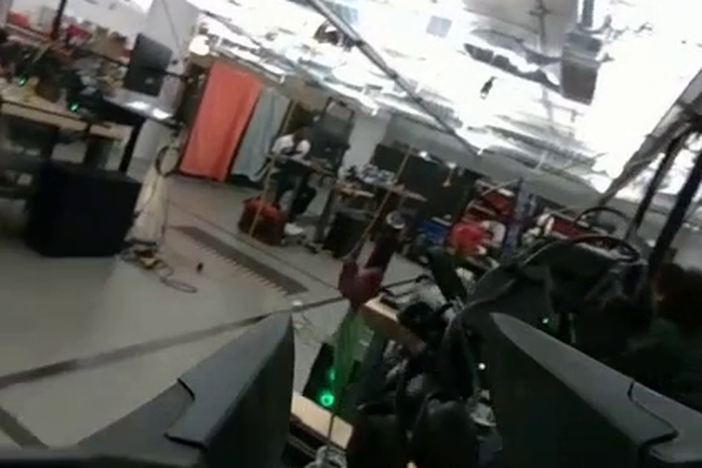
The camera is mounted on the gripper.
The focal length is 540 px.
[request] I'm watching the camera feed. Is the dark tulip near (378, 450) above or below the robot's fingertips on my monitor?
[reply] below
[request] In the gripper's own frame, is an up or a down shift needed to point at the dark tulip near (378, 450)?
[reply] down
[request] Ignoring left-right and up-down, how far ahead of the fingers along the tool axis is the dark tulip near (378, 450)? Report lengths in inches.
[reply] 5.4
